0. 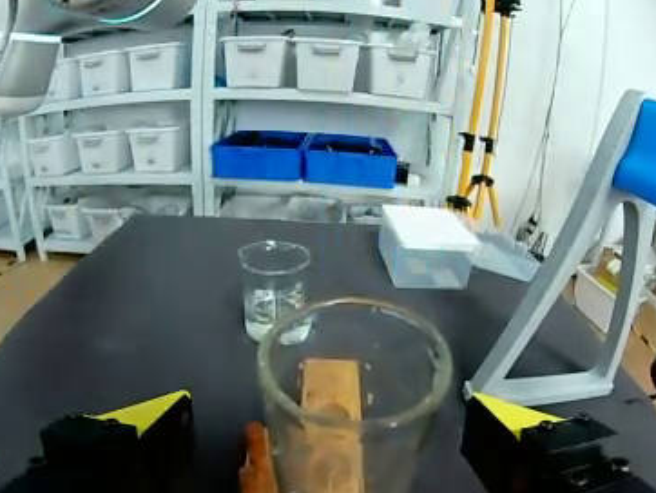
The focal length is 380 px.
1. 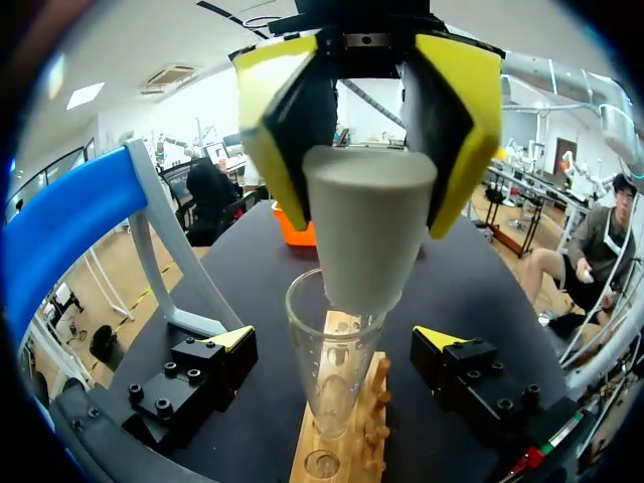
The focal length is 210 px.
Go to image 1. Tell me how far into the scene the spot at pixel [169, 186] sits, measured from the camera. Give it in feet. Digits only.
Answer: 3.2
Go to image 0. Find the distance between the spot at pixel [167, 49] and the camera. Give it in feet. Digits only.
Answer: 5.0
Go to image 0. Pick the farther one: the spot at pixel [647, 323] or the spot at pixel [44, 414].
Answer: spot at pixel [647, 323]
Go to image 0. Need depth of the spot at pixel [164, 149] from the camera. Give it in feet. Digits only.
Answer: 5.7
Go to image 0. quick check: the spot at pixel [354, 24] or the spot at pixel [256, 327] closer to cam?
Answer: spot at pixel [256, 327]
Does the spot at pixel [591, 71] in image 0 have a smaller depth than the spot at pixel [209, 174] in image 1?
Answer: No.
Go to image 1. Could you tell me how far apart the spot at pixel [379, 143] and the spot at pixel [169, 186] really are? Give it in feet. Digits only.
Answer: 10.3
